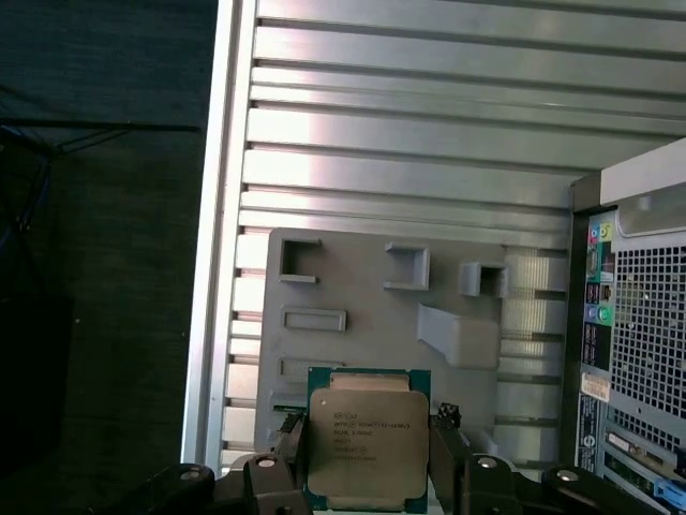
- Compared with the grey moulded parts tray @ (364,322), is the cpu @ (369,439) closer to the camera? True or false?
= true
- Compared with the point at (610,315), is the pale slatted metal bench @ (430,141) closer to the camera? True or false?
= false
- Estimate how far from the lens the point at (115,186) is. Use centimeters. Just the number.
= 123.1
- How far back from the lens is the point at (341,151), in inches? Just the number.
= 15.7
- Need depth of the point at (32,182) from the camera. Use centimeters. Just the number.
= 114.5
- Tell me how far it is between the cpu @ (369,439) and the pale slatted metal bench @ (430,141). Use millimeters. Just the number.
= 313
